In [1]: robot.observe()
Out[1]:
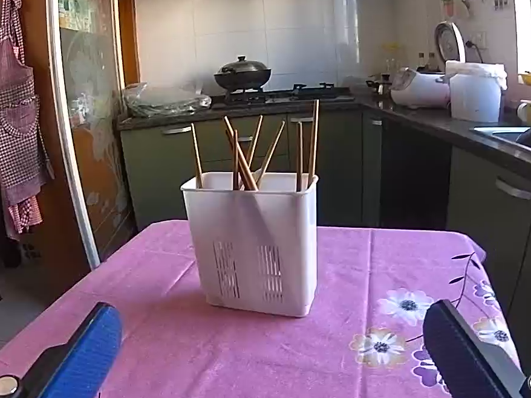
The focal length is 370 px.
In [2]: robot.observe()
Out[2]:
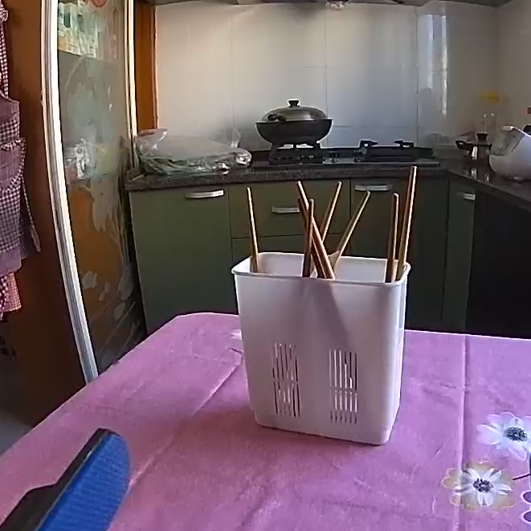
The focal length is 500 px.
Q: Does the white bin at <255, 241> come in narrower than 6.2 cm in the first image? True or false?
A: false
